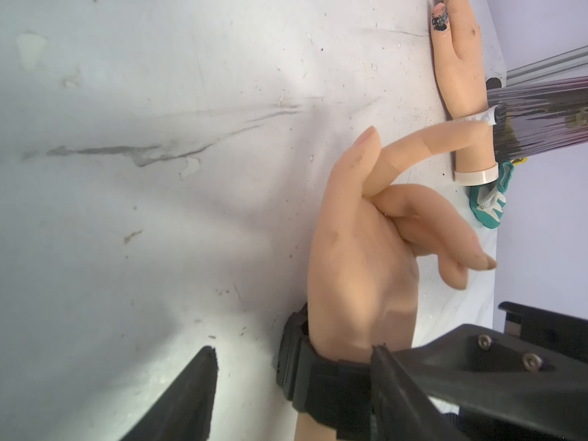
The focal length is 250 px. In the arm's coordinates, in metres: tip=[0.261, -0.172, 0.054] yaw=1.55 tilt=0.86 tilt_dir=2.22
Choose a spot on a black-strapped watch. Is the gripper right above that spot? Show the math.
Black-strapped watch: at (326, 386)
Where the gripper would land: (239, 326)
Error right in the image: about 0.013 m
Error up in the image: about -0.012 m
Image right, in the arm's axes = (cos(yaw), sin(yaw)) = (cos(1.55), sin(1.55)) = (0.021, 1.000)
Image up, in the arm's axes = (-sin(yaw), cos(yaw)) = (-1.000, 0.021)
Move = error right * image right + error up * image up = 0.013 * (0.021, 1.000) + (-0.012) * (-1.000, 0.021) = (0.012, 0.013) m
New position = tip + move = (0.261, -0.172) + (0.012, 0.013) = (0.273, -0.159) m
Distance to move = sqrt(0.012^2 + 0.013^2) = 0.018 m
Lined up (within 0.02 m)? 0.018 < 0.02, so yes
